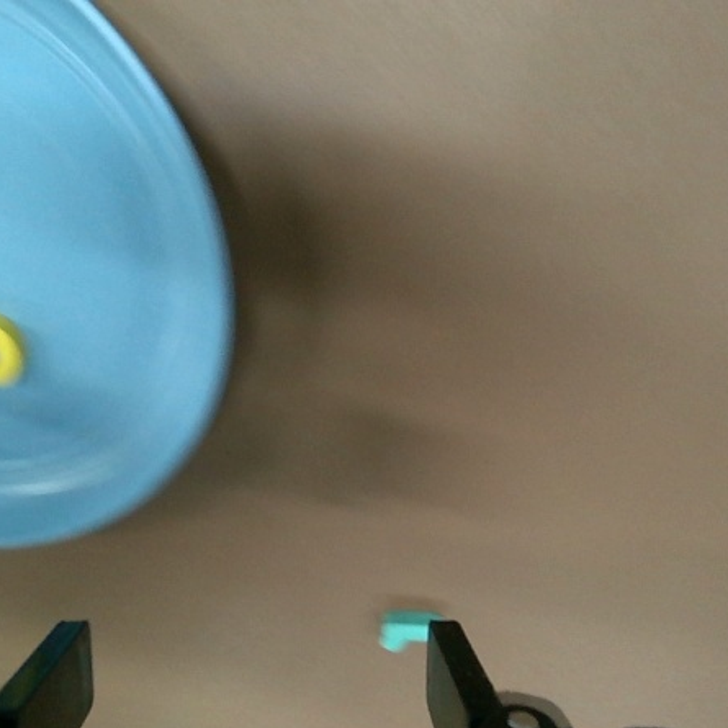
> hmm, the blue plate at [149, 444]... left of my hand or right?
Measured against the claw, the blue plate at [149, 444] lies left.
> how much further forward from the jaw tips to the blue plate at [149, 444]
Along where the gripper points, the separation between its tips and the blue plate at [149, 444] is 5.6 centimeters.
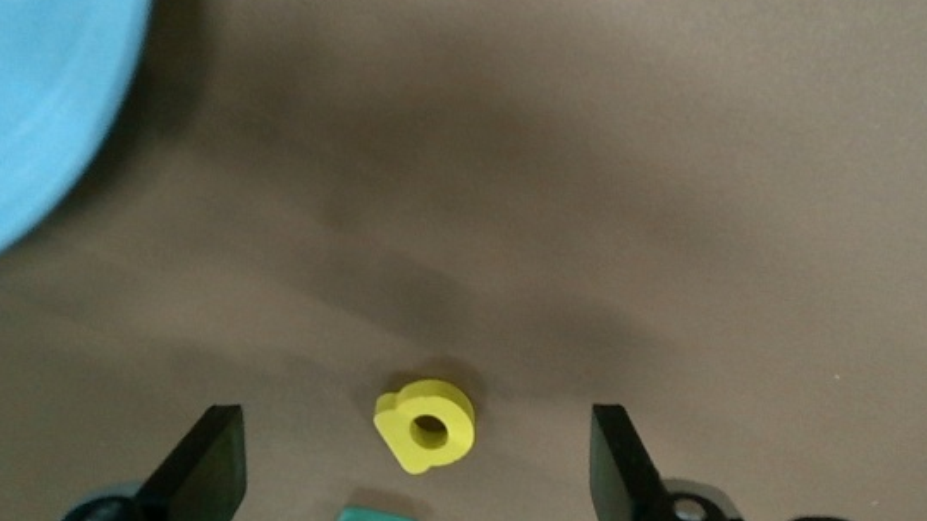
> hmm, the blue plate at [6, 14]... left of my hand or right?
Measured against the claw, the blue plate at [6, 14] lies left.
